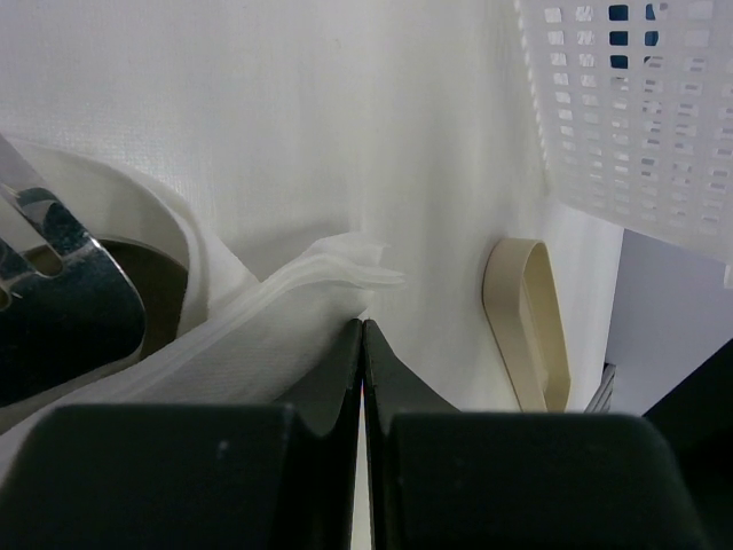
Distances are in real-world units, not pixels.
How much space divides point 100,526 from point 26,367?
0.054 meters

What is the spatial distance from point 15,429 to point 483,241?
19.9cm

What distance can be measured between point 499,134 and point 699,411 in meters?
0.145

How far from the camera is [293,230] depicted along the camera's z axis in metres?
0.122

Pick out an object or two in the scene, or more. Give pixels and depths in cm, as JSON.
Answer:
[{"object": "paper napkin", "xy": [269, 331], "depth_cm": 11.1}]

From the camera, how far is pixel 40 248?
70 mm

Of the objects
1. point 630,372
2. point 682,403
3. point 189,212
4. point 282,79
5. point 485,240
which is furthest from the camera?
point 630,372

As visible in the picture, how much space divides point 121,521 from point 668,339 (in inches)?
31.10

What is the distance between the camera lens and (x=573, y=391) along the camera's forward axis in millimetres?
479

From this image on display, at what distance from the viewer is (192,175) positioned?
9.6cm

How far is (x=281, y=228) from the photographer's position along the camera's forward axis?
118mm

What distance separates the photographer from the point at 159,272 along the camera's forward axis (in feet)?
0.294

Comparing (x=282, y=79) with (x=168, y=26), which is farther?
(x=282, y=79)

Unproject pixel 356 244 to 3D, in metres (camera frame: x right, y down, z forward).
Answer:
(-0.003, -0.010, 0.140)

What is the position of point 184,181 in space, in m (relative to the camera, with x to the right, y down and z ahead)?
(-0.038, -0.020, 0.094)

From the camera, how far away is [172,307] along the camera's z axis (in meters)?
0.093

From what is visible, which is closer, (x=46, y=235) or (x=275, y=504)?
(x=275, y=504)

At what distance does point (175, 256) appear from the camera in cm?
9.1
